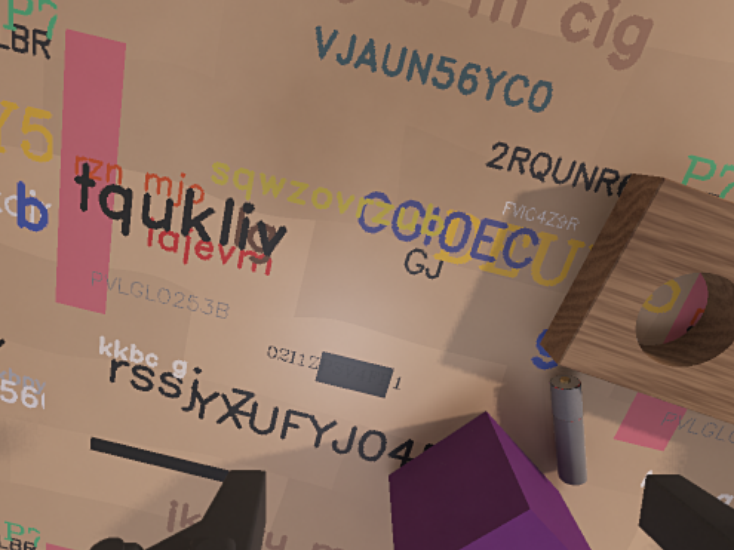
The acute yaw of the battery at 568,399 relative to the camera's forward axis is 10 degrees.
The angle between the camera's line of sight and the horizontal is 73 degrees.
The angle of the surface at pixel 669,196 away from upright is 90 degrees.
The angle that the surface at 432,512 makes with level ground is 90 degrees.
